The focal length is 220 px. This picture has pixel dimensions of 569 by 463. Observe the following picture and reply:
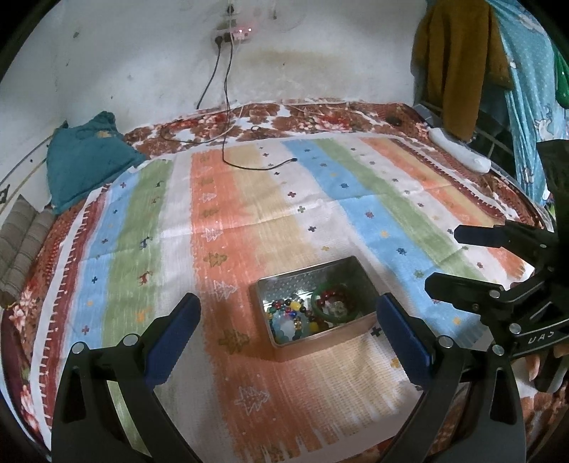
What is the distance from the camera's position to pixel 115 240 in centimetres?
37.4

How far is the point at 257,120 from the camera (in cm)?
85.4

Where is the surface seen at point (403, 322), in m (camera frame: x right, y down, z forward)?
(0.050, 0.038, 0.080)

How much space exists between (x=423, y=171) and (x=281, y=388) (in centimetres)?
78.3

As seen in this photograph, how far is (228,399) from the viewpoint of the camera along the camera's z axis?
7.73 inches

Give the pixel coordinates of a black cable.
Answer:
[256, 168]

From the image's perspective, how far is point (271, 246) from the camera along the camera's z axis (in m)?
0.389

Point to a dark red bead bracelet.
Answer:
(334, 294)

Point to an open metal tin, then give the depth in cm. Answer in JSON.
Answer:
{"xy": [309, 271], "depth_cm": 28.2}

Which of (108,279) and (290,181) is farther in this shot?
(290,181)

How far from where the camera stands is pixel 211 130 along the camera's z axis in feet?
2.561

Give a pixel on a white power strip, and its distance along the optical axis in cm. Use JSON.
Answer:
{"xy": [458, 151], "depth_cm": 77.5}

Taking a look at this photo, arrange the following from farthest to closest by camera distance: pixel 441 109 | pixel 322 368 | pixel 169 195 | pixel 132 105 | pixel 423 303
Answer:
pixel 441 109 → pixel 132 105 → pixel 169 195 → pixel 423 303 → pixel 322 368

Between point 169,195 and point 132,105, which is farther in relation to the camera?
point 132,105

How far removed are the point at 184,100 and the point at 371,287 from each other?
107.6 centimetres

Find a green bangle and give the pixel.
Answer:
(342, 315)

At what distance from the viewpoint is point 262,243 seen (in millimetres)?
394

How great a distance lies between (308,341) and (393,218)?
361 mm

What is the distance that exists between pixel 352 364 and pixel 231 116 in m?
1.010

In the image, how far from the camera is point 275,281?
27.3cm

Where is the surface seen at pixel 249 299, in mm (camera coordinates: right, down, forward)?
(-57, 94, 306)

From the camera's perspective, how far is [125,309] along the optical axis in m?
0.268

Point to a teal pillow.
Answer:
[85,167]
